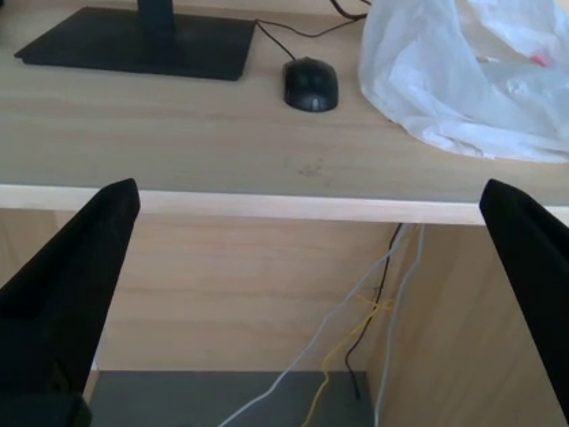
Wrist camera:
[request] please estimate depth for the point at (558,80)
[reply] 30.6 cm
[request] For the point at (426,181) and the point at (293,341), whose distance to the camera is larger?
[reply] the point at (293,341)
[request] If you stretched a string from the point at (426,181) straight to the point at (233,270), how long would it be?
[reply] 70.6 cm
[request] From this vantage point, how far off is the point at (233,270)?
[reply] 97.2 cm
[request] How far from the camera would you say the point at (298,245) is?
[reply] 93.6 cm
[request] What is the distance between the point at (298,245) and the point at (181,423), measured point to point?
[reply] 54.7 cm
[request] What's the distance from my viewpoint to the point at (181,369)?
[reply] 119.3 cm
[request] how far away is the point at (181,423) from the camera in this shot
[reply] 107.7 cm
